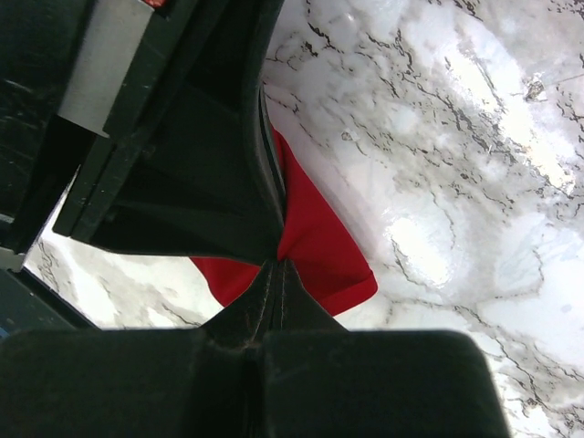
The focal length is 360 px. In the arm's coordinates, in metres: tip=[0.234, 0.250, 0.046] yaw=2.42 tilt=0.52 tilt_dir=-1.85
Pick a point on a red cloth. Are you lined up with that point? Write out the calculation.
Red cloth: at (335, 273)
Spot straight below the gripper: (297, 235)
Offset right in the picture ≈ 0.022 m
Offset up in the picture ≈ -0.003 m
Picture right, in the arm's axes = (cos(yaw), sin(yaw)) = (cos(2.42), sin(2.42)) = (-0.751, 0.661)
Picture up, in the arm's axes = (-sin(yaw), cos(yaw)) = (-0.661, -0.751)
Move = offset right × picture right + offset up × picture up = 0.022 × (-0.751, 0.661) + (-0.003) × (-0.661, -0.751) = (-0.015, 0.017) m
New position = tip + move = (0.234, 0.250) + (-0.015, 0.017) = (0.219, 0.267) m
Length of the move = √((-0.015)² + 0.017²) = 0.023 m
Lined up (within 0.02 m)? 0.023 ≥ 0.02, so no
